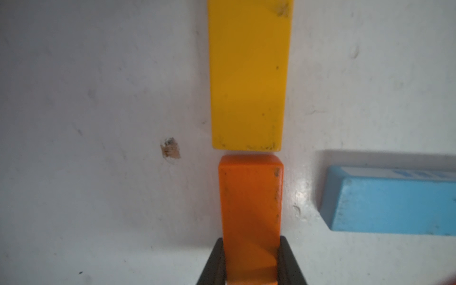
[request] If the end effector wanted to touch the small orange block, how should it shift along each of its own axes?
[reply] right: 4 mm, then up: 35 mm, then back: 10 mm
